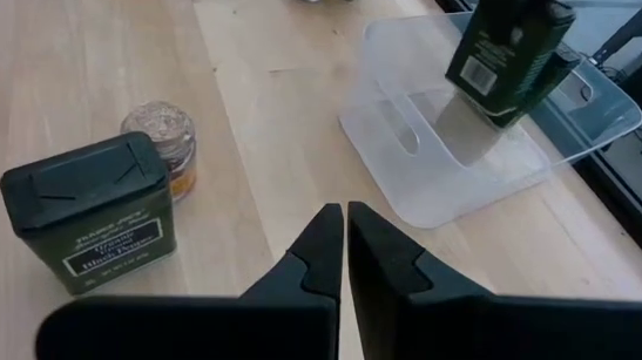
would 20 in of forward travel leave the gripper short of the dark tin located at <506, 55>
nope
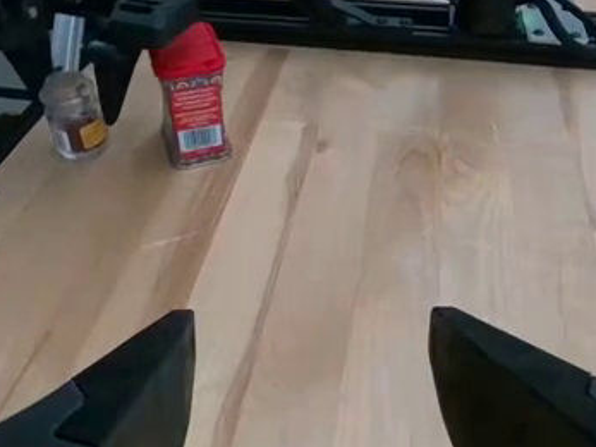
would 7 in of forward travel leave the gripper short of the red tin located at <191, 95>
yep
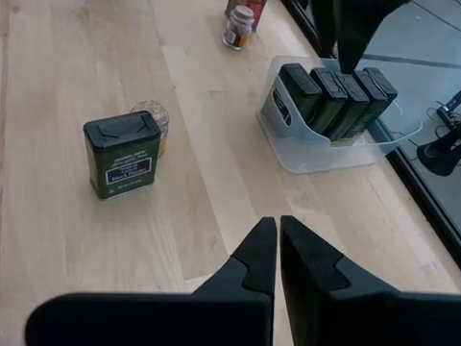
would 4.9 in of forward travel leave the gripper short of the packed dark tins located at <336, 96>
yep
